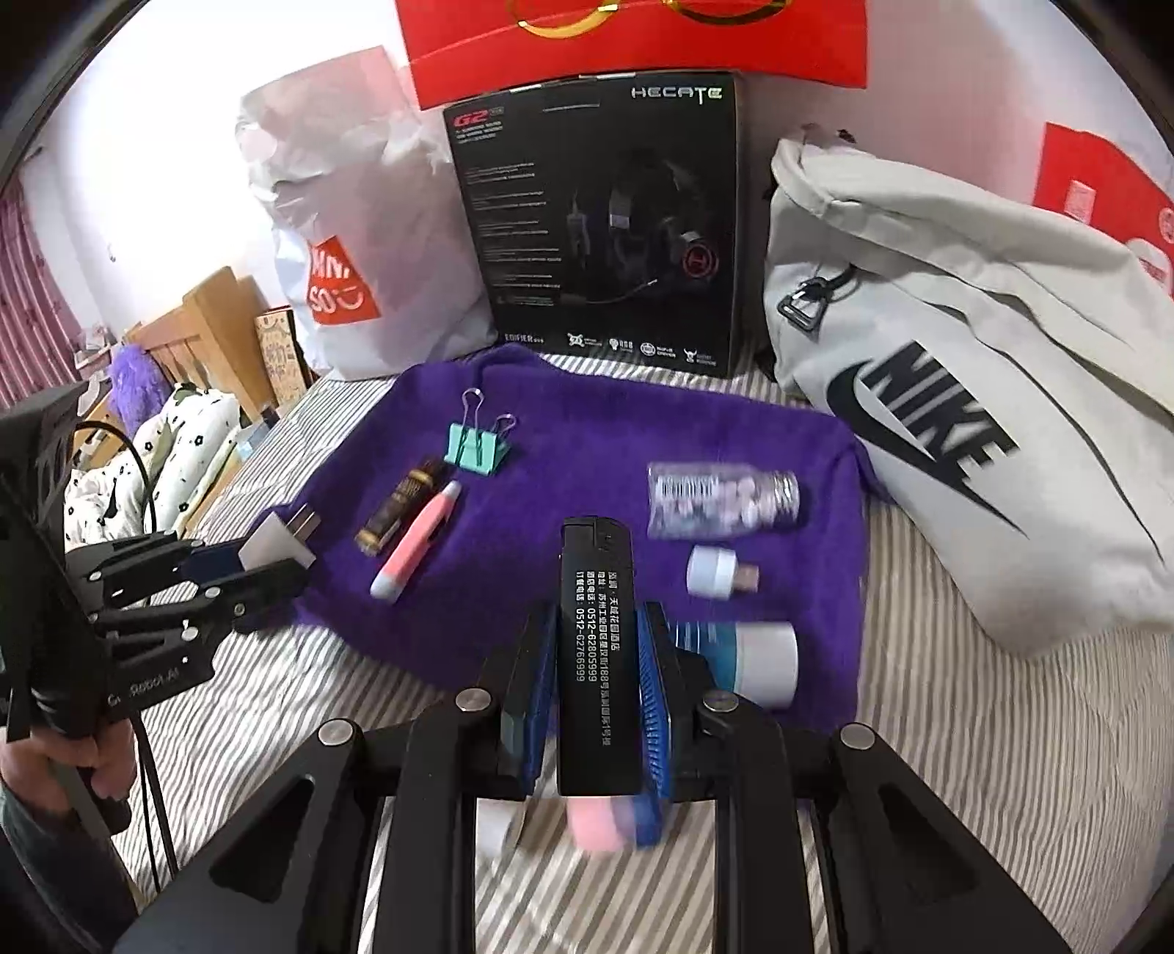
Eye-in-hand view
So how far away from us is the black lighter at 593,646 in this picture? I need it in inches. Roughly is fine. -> Approximately 4 in
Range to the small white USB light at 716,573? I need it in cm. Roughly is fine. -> Approximately 20 cm
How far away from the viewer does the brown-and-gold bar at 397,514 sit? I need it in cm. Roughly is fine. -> Approximately 27 cm
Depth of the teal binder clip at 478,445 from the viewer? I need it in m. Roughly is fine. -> Approximately 0.29 m
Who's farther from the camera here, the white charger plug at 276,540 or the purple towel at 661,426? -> The purple towel
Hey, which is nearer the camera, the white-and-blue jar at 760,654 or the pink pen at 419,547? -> The white-and-blue jar
